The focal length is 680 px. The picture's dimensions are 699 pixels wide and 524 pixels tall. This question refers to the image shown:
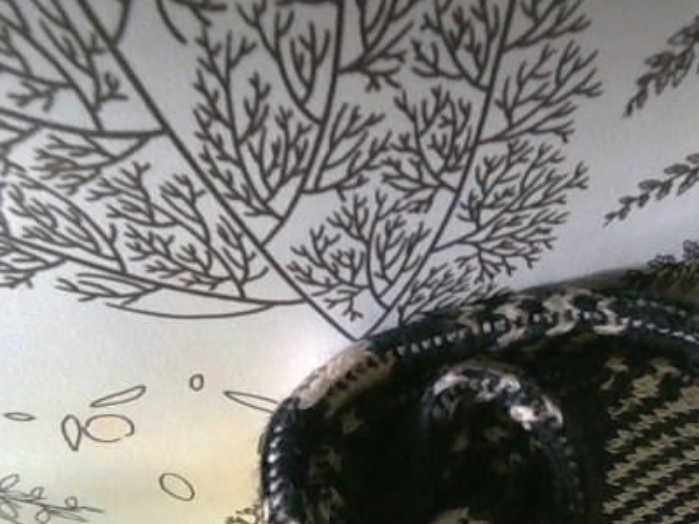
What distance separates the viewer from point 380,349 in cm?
7.5

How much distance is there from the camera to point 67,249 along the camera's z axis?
0.06m

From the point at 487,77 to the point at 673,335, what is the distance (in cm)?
3.4

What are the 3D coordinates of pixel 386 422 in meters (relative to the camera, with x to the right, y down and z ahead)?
(0.004, 0.019, 0.078)

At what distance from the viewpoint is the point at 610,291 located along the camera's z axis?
0.07 metres

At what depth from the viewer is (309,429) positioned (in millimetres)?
73

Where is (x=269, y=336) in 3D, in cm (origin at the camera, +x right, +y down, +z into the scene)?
(-0.9, 0.8, 7.5)

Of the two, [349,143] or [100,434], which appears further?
[100,434]

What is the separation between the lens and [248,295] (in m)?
0.07

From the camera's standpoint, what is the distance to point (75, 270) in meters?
0.07

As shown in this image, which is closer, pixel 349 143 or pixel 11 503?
pixel 349 143

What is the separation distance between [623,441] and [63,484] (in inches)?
2.90

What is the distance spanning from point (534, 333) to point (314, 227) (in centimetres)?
2.6

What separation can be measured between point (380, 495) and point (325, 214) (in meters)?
0.04

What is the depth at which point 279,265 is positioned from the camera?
0.07 metres

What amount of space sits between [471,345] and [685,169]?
1.10 inches

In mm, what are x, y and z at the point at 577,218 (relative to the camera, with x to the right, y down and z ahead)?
(23, -4, 68)

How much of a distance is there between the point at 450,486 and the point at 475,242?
30 millimetres

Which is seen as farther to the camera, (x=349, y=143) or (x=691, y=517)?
(x=691, y=517)

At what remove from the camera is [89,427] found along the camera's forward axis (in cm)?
8.3

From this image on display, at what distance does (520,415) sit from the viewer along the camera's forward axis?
0.230ft
